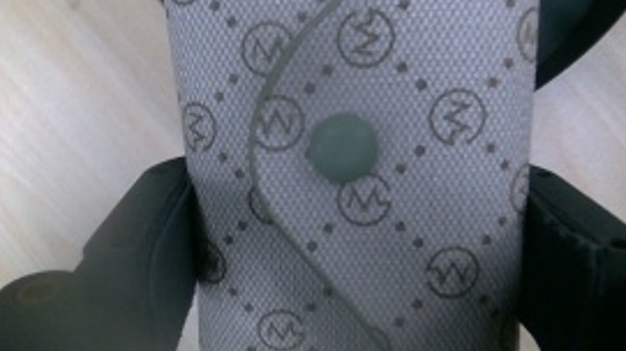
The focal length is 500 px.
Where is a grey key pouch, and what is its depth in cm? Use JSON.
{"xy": [354, 162], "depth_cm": 7.2}
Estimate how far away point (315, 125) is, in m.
0.07
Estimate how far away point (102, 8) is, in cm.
19.6
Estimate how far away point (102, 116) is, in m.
0.20
